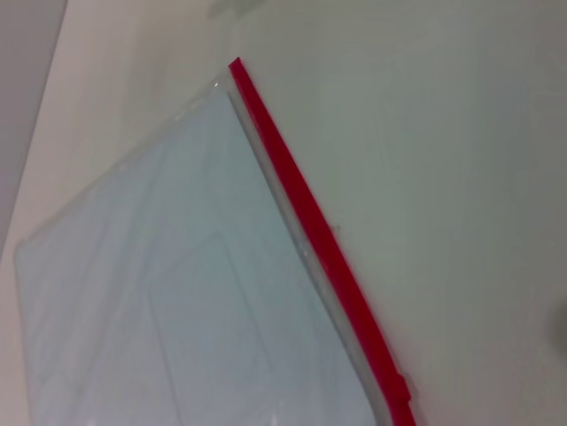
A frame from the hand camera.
[INFO] distance camera to the strip at column 404, row 386: 23.7 cm
[INFO] more distant: the zipper at column 310, row 231 or point column 429, row 394: The zipper at column 310, row 231
[INFO] depth of the bag at column 159, row 294: 33.9 cm
[INFO] point column 71, row 250 depth (from camera): 40.6 cm
[INFO] point column 442, row 27 camera range: 29.1 cm
[INFO] distance from the strip at column 404, row 386 to the zipper at column 310, row 231: 9.4 cm
